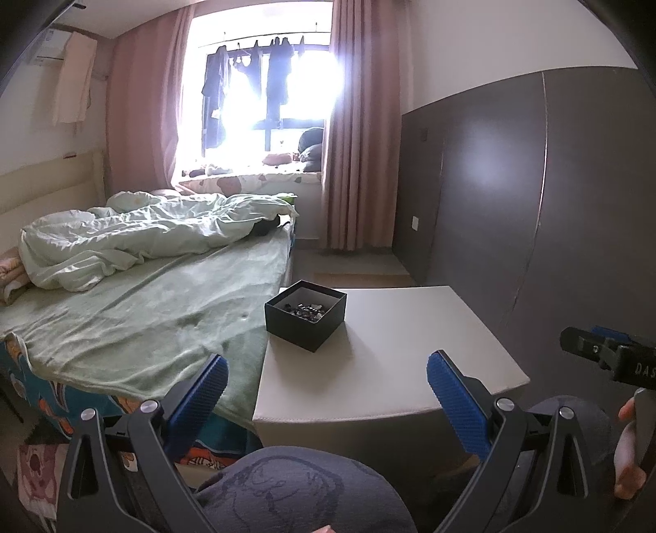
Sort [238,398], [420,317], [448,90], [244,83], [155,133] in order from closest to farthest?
1. [238,398]
2. [420,317]
3. [448,90]
4. [155,133]
5. [244,83]

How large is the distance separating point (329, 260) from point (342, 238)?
20.2 centimetres

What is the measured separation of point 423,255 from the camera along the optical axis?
151.5 cm

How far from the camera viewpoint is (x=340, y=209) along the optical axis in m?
1.84

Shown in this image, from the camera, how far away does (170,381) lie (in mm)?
308

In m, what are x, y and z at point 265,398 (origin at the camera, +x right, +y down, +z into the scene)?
(-0.084, 0.159, 0.308)

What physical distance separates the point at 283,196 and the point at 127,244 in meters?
1.02

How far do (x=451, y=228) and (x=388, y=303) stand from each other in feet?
2.83

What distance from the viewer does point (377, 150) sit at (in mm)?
1690

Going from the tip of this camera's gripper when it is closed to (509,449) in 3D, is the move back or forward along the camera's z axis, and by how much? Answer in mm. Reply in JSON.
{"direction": "back", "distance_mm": 88}

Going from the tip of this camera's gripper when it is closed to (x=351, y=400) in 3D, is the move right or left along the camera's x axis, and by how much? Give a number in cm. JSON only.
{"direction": "right", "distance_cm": 3.2}

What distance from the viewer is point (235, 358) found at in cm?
37.3

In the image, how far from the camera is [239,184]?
1.83m

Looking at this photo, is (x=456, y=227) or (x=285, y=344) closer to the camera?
(x=285, y=344)

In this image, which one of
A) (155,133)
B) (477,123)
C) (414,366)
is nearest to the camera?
(414,366)

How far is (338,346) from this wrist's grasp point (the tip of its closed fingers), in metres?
0.30

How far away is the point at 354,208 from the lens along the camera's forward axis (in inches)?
72.30

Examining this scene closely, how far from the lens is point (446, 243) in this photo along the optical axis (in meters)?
1.23

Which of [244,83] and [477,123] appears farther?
[244,83]

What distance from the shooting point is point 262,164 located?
7.581 ft

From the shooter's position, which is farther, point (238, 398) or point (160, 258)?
point (160, 258)

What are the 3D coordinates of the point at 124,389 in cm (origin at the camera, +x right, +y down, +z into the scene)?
(-32.0, 17.0, 27.0)

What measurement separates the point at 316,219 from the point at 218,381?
198.2 cm

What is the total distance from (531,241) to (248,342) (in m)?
0.88

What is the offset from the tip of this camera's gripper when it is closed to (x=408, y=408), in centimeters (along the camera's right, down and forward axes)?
(10.8, 13.6, 16.3)

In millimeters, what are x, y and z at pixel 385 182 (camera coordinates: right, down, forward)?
(445, -758, 1799)

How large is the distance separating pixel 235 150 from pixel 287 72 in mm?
1100
